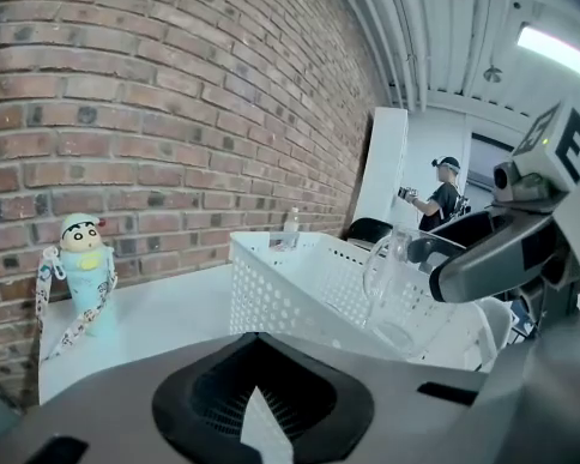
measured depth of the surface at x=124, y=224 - 31 cm.
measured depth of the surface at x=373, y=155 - 143 cm.
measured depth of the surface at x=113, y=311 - 21 cm.
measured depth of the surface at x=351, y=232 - 153 cm.
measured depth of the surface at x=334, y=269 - 41 cm.
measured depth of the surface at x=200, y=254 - 52 cm.
